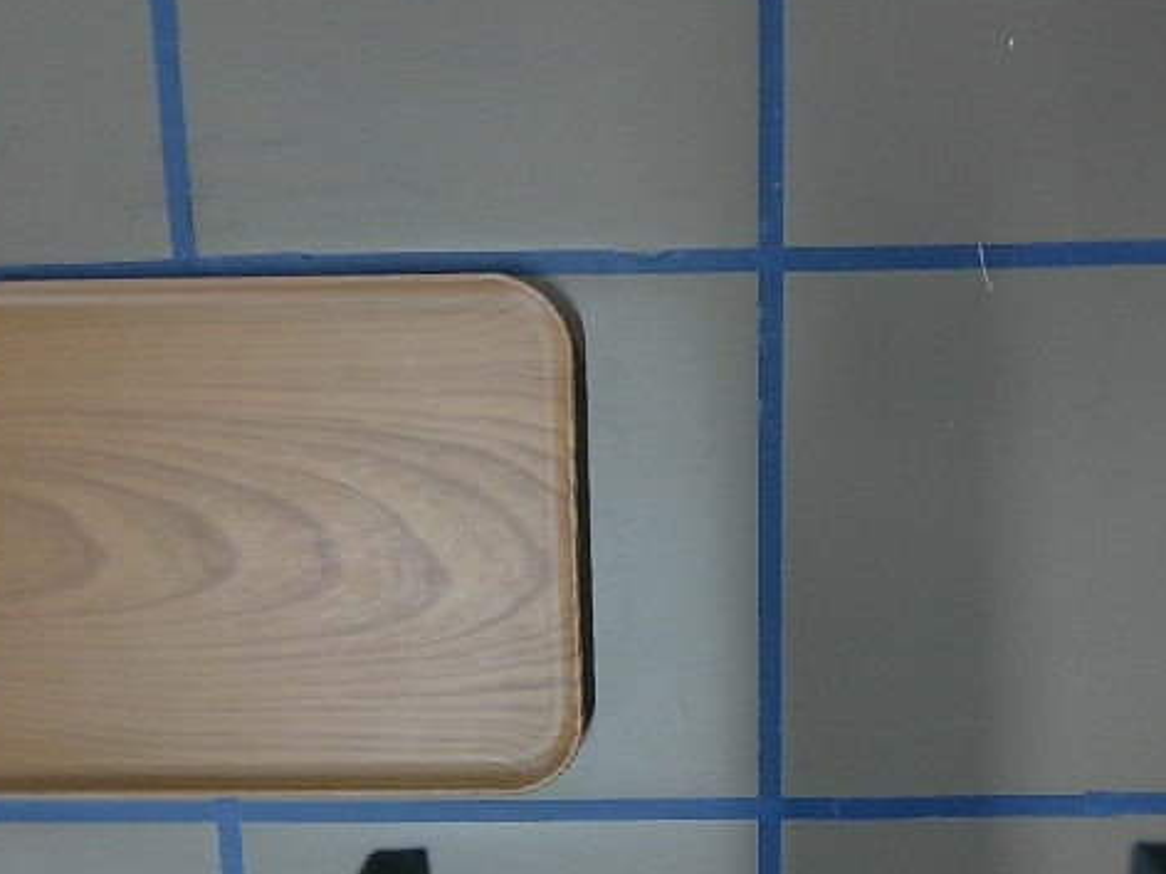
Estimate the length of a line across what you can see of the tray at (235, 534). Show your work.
Actual span ~ 22.6 cm
Opposite edges: (233, 279), (237, 790)
Apparent span = sqrt((237 - 233)**2 + (790 - 279)**2) = 511 px
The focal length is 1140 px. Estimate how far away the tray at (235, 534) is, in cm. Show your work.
Distance = focal length * actual span / apparent span = 1140 * 22.6 / 511 = 50.4 cm
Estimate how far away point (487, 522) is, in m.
0.489
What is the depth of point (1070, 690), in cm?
49.8
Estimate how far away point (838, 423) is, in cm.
48.2
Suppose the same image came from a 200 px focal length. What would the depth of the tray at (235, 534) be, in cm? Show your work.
Distance = focal length * actual span / apparent span = 200 * 22.6 / 511 = 8.8 cm
